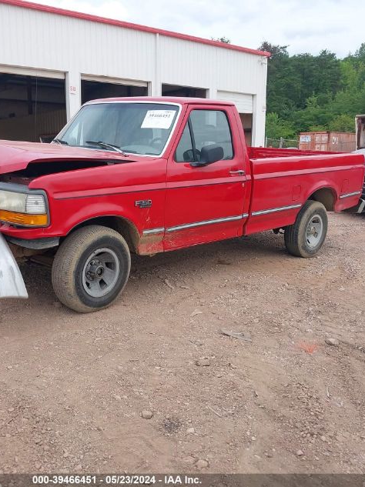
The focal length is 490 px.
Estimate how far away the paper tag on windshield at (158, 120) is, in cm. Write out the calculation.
Edges: (140, 127), (176, 111)
Actual size ≈ 40.1 cm
Apparent size = √((176 - 140)² + (127 - 111)²) = 39 px
Distance from the camera = focal length · actual size / apparent size = 490 · 40.1 / 39 = 503.8 cm
